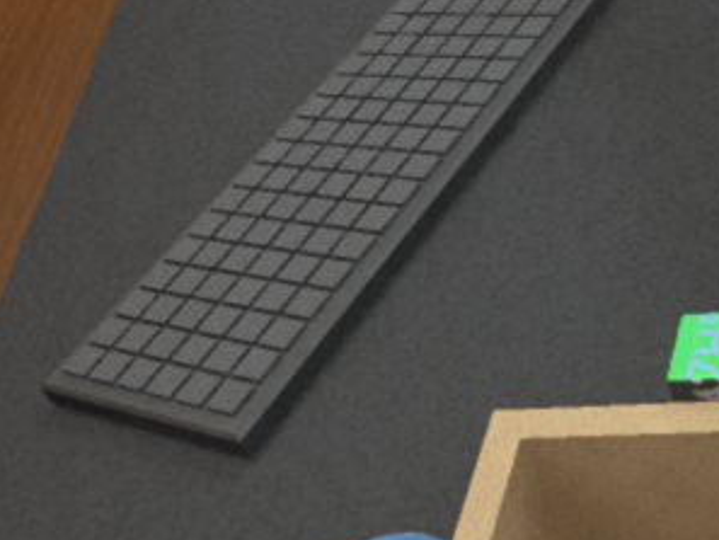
Question: Which has the larger distance to the camera, pixel column 524, row 102 or pixel column 565, row 398?
Answer: Pixel column 524, row 102.

Question: how far past pixel column 659, row 313 is pixel column 206, row 320, depth-wise
Give it in millimeters.
Answer: Approx. 86 mm.

Question: For the log: distance between the keyboard at pixel column 361, row 170 and pixel column 589, row 381, in millimeters?
Answer: Approx. 192 mm.

Question: What's the camera depth reading for the keyboard at pixel column 361, row 170, in millimeters?
Answer: Approx. 670 mm.

Question: So how far away from us is pixel column 589, row 381 in this picture, in millimeters?
Answer: Approx. 525 mm.

Question: Distance from camera: which is greater, pixel column 252, row 144 or pixel column 591, row 466?
Answer: Pixel column 252, row 144.

